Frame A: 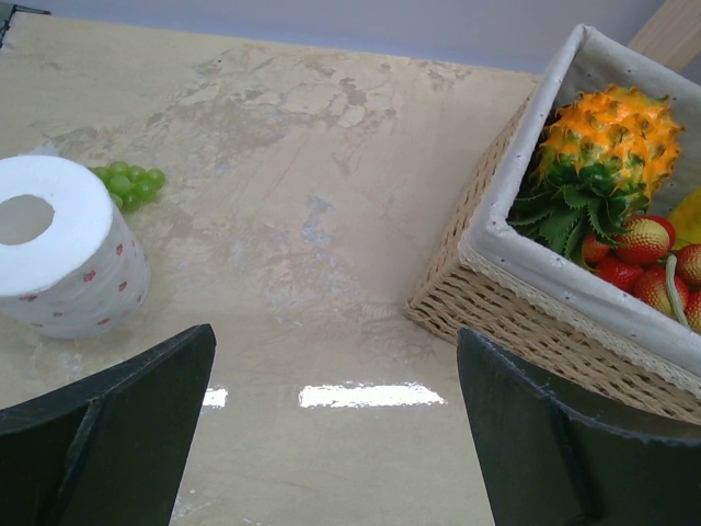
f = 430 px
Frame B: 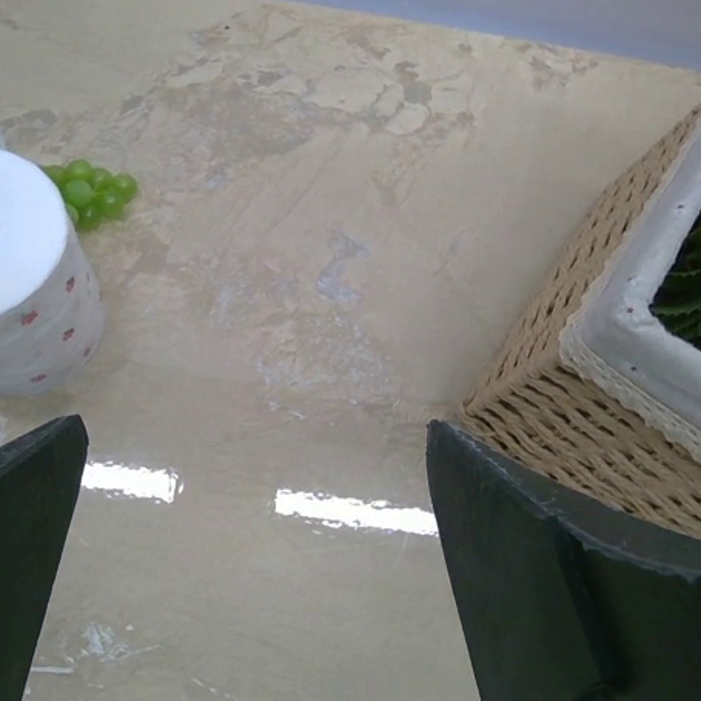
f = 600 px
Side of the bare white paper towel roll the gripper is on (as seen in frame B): right
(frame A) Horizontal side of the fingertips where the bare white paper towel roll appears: left
